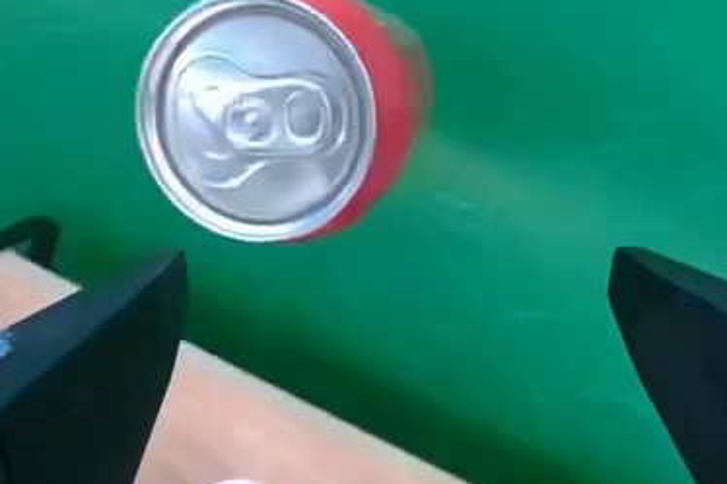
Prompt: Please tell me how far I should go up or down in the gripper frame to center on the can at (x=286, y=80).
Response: Up by 2.5 centimetres.

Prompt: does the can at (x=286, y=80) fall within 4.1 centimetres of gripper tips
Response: No.

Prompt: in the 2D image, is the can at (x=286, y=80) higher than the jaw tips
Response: Yes.

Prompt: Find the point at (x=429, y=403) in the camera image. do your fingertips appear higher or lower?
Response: Higher.

